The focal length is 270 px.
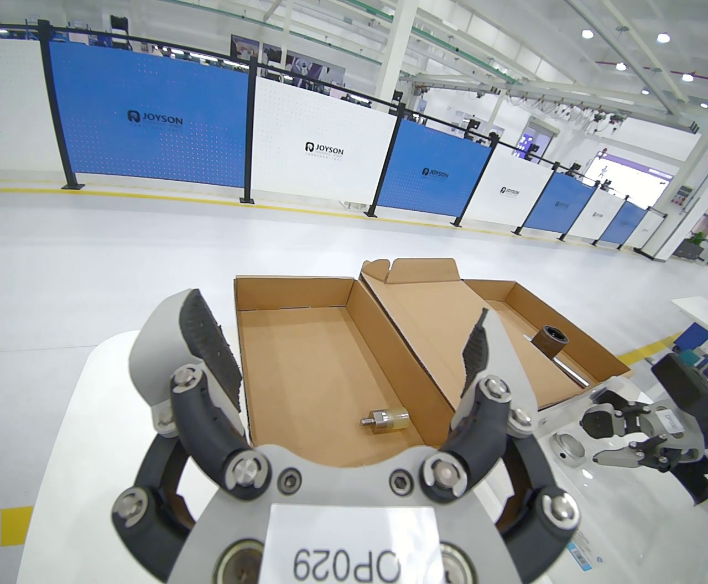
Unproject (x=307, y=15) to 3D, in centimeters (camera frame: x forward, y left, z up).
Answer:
(318.7, 46.8, 364.5)

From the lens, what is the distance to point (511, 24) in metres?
3.912

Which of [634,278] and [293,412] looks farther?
[634,278]

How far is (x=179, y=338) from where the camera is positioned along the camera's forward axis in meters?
0.083

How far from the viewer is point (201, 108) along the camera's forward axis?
2.059 metres

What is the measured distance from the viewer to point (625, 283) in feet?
11.299

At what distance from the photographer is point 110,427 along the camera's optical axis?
25.8cm

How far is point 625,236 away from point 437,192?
4183mm

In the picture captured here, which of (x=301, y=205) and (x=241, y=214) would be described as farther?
(x=301, y=205)

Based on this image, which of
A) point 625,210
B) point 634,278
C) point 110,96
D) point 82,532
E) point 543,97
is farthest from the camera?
point 543,97

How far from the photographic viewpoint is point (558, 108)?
4.925 metres

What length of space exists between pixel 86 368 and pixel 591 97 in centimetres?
777.4

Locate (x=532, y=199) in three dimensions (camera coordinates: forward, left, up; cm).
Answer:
(370.3, -272.3, 141.1)

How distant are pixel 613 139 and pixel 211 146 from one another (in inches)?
281.99

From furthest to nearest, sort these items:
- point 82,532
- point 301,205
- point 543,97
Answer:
1. point 543,97
2. point 301,205
3. point 82,532

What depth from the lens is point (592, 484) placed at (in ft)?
1.089

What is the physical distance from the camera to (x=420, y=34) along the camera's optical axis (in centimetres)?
373.3

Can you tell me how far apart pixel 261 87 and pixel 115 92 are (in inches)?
42.86

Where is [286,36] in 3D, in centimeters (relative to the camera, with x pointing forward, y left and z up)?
(317.8, 72.1, 332.2)

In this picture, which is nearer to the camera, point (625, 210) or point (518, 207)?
point (518, 207)

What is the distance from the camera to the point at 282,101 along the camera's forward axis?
89.37 inches

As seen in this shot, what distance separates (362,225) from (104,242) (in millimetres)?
2157

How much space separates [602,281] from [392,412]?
441.4 cm
